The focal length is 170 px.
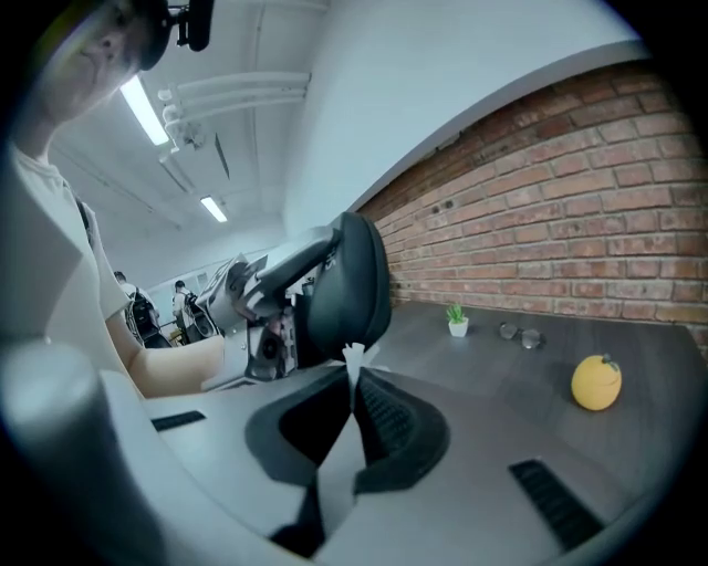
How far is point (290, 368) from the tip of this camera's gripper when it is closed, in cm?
7.2

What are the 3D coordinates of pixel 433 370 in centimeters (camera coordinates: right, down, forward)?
(19.4, 21.9, 37.3)

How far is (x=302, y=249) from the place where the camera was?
12.8 cm

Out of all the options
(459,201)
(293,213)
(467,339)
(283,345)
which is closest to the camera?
(283,345)

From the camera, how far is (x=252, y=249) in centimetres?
398.9

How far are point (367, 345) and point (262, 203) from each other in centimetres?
467.5

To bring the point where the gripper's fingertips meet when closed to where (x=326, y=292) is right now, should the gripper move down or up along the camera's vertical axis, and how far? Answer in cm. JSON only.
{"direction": "up", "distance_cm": 4.7}

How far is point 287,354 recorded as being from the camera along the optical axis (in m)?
0.149

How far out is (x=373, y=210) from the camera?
103.9 cm

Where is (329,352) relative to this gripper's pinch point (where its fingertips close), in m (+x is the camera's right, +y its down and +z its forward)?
(-0.014, -0.001, 0.016)

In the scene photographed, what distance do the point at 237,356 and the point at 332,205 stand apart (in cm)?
131.7

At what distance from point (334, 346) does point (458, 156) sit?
2.476 feet

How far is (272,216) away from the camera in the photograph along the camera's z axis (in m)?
4.169

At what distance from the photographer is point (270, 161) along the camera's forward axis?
88.41 inches

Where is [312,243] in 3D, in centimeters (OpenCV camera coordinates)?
(-3.5, -3.3, 12.8)

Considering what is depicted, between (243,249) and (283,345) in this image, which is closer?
(283,345)

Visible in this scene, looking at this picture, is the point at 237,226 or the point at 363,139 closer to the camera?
the point at 363,139

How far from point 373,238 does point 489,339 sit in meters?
0.496

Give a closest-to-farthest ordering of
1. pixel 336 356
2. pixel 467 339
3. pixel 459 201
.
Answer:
pixel 336 356 < pixel 467 339 < pixel 459 201

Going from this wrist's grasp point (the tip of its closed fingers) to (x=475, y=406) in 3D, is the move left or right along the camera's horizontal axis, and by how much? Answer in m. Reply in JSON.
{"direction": "right", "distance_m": 0.233}

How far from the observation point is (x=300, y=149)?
59.55 inches

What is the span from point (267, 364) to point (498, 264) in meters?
0.708

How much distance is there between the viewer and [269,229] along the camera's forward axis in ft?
13.613

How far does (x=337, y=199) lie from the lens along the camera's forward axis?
1.126 m

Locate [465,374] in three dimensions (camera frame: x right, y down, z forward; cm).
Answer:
(25.5, 21.0, 32.2)

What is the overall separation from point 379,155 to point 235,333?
0.849 m

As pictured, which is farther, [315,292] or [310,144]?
[310,144]
